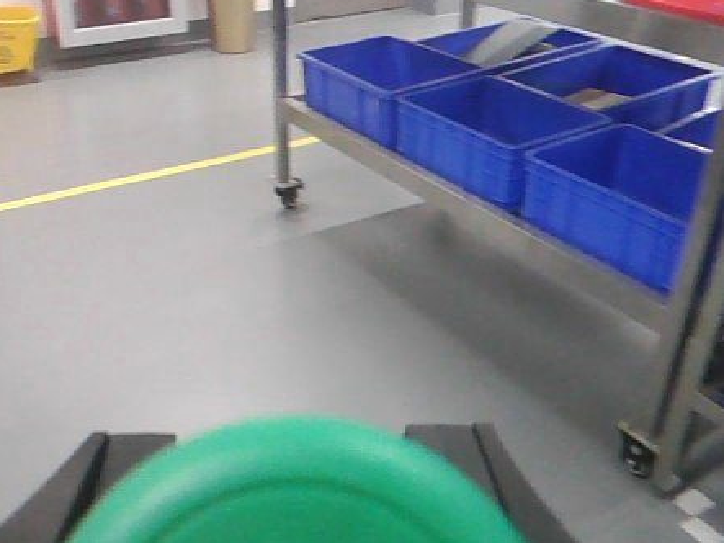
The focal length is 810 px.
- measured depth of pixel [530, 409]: 1820 millimeters
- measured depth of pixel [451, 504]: 79 millimeters
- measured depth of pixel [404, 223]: 2601 millimeters
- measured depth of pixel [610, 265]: 1612 millimeters
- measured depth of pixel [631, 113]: 2003 millimeters
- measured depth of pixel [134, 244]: 2423 millimeters
